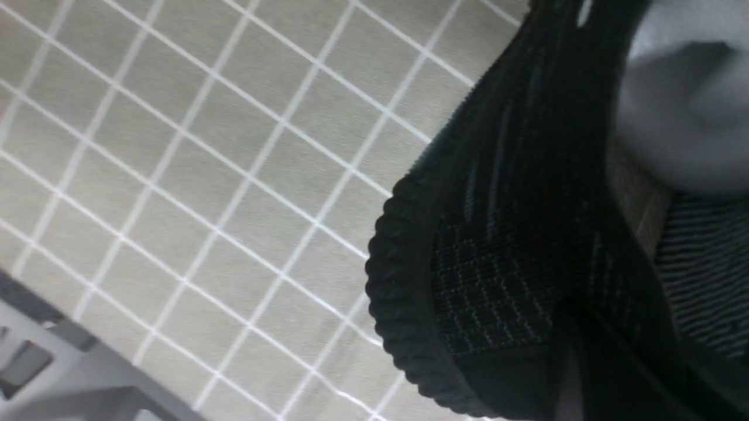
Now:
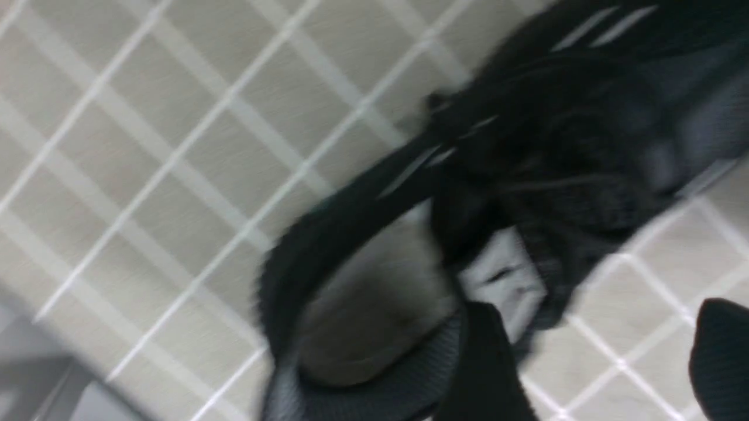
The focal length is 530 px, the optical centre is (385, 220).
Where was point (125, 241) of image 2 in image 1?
[124, 257]
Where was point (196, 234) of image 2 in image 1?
[176, 244]
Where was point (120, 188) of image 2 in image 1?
[117, 215]
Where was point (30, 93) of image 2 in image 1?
[48, 153]
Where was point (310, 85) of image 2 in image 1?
[249, 115]
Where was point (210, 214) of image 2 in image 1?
[185, 227]
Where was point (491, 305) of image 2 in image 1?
on the gripper
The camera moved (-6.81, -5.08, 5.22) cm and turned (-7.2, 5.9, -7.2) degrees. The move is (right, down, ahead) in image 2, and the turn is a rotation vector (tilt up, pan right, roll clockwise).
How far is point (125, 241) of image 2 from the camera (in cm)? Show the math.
Same point in image 1: (124, 257)
Lens distortion: small
With the camera's turn undone = (124, 257) rotated by (7.2, -5.9, 7.2) degrees = (53, 152)
Disparity in y = 152 - 241 = -89 px
Pixels from centre = 152 - 220 = -68 px
Depth = (focal length * move down - pixels from centre * move ahead) / disparity = (530 * (-5.08) - (-68) * 5.22) / (-89) = (-2692.4 - (-354.96)) / (-89) = -2337.44 / (-89) = 26.3 cm
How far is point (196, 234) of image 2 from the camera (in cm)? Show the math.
Same point in image 1: (176, 244)
Lens distortion: small
With the camera's turn undone = (176, 244) rotated by (7.2, -5.9, 7.2) degrees = (112, 146)
Disparity in y = 146 - 234 = -88 px
Pixels from centre = 146 - 220 = -74 px
Depth = (focal length * move down - pixels from centre * move ahead) / disparity = (530 * (-5.08) - (-74) * 5.22) / (-88) = (-2692.4 - (-386.28)) / (-88) = -2306.12 / (-88) = 26.2 cm
